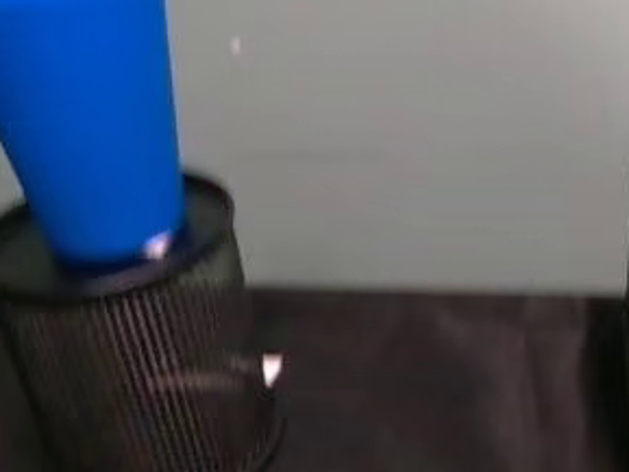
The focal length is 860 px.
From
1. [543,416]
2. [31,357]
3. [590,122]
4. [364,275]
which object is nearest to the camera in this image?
[31,357]

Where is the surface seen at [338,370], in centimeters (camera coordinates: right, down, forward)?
(1.1, 5.7, 36.1)

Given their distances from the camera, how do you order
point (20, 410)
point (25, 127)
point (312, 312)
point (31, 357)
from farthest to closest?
point (312, 312)
point (20, 410)
point (31, 357)
point (25, 127)

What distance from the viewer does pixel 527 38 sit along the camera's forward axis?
1.949 ft

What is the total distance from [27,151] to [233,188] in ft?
1.554

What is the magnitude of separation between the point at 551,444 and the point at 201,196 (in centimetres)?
15.3

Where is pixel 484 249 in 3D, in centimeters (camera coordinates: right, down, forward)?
(13.9, 1.1, 69.0)

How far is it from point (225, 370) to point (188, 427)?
0.021 metres

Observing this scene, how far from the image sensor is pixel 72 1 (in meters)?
0.230

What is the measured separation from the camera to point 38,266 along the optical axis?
27.2 centimetres

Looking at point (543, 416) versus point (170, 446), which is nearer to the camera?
point (170, 446)

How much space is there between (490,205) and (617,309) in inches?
12.13

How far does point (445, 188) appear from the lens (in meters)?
0.672

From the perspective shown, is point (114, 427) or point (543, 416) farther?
point (543, 416)

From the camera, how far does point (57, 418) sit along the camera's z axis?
0.285 m

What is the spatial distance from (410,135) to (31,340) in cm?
43.3

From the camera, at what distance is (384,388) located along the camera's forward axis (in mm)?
346

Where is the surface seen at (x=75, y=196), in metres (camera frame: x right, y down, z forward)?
(-0.069, -0.011, 0.260)

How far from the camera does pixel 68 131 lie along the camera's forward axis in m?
0.248

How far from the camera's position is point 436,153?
0.658m

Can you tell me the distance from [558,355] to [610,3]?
319 millimetres

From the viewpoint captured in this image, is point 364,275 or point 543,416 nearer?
point 543,416

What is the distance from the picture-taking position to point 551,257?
67.7 centimetres
